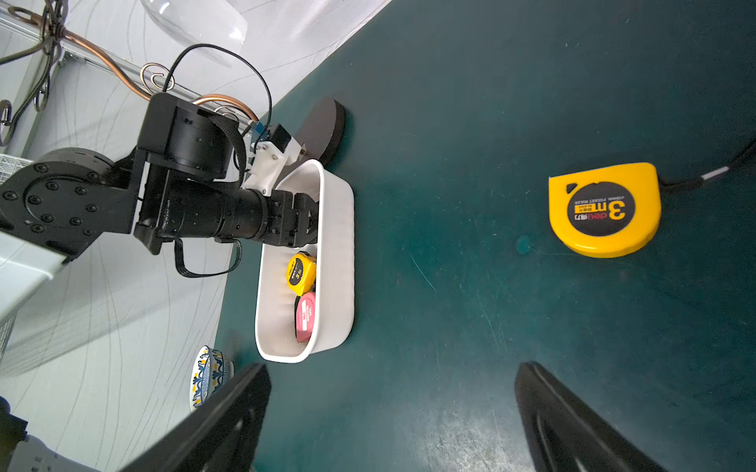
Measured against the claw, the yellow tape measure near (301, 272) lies left.
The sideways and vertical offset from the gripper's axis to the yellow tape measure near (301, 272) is 5.1 in to the left and 5.8 in down.
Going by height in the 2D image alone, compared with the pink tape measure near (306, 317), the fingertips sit lower.
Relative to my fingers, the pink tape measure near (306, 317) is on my left.
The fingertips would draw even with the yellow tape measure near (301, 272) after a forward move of 10.8 in.
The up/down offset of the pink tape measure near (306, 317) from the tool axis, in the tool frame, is 7.3 in down.
